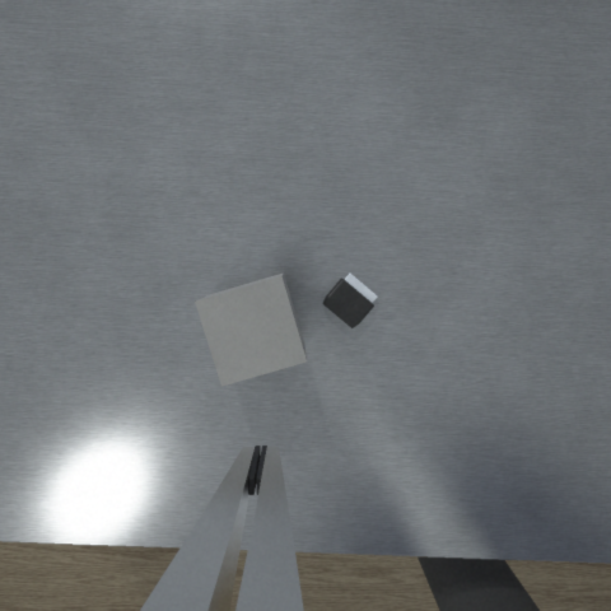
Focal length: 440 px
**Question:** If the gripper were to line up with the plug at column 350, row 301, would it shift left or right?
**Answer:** right

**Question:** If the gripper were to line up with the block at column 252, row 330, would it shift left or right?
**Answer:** left

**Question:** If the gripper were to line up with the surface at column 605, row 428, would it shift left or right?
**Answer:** right

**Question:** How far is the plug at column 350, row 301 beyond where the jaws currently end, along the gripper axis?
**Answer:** about 19.8 centimetres

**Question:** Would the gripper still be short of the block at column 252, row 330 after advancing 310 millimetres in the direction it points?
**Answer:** no

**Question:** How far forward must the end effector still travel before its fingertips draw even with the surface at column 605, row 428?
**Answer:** about 21.3 centimetres

